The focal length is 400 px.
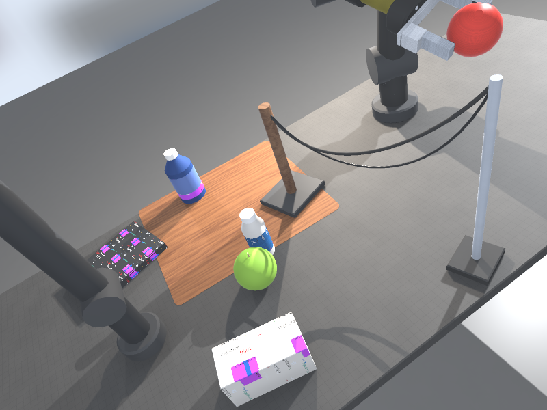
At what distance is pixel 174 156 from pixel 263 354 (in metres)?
0.53

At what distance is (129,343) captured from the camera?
71.9cm

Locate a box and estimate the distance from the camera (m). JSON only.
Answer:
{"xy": [262, 359], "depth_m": 0.591}

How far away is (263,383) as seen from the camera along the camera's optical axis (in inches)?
23.91

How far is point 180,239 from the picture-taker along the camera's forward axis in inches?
36.73

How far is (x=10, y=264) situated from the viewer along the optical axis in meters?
2.34

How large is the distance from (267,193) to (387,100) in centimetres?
38.7

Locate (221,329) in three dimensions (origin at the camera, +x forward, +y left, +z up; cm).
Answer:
(73.2, 9.5, -22.7)

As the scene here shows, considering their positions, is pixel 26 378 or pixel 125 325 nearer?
pixel 125 325

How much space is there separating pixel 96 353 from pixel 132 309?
16.0 cm

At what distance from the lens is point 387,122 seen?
1.03 metres

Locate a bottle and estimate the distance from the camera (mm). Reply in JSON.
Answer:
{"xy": [256, 230], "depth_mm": 765}

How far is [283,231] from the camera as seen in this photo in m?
0.86

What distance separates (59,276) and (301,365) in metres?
0.38

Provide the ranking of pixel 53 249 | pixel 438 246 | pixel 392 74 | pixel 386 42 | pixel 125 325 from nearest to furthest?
pixel 53 249 → pixel 125 325 → pixel 438 246 → pixel 386 42 → pixel 392 74

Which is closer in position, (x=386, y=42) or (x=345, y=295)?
(x=345, y=295)

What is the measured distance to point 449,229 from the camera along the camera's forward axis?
0.75 meters

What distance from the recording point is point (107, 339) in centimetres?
78.7

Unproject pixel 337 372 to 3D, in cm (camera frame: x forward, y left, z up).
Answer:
(62.1, -9.9, -25.9)
